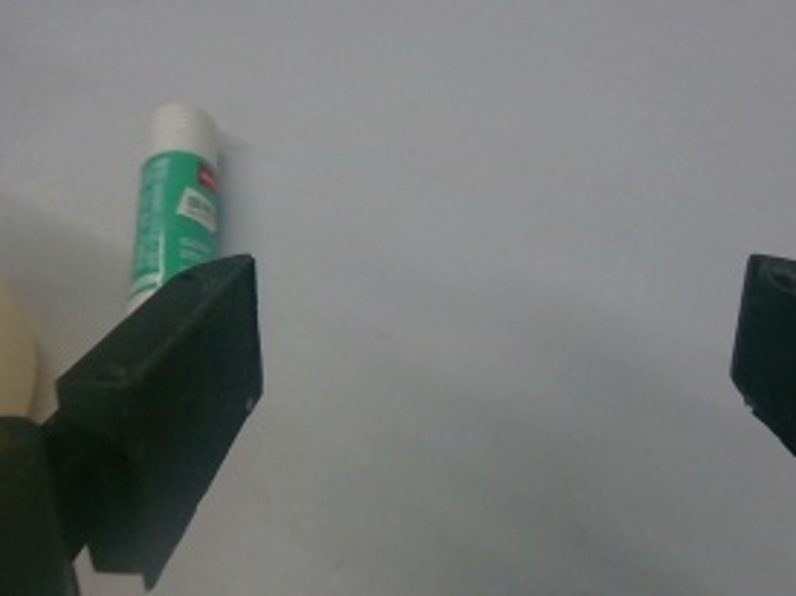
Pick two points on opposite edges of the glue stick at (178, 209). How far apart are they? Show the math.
True size ≈ 2.4 cm
Edge pixels: (141, 206), (218, 214)
Size in the image = √((218 − 141)² + (214 − 206)²) = 77 px
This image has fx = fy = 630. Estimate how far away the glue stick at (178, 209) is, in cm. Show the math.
Depth = focal length × true size / size in the image = 630 × 2.4 / 77 = 19.6 cm
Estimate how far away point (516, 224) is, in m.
0.212
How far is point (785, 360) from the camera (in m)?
0.087
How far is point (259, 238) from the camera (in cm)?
21.8
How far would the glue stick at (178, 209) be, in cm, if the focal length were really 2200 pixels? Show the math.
Depth = focal length × true size / size in the image = 2200 × 2.4 / 77 = 68.6 cm
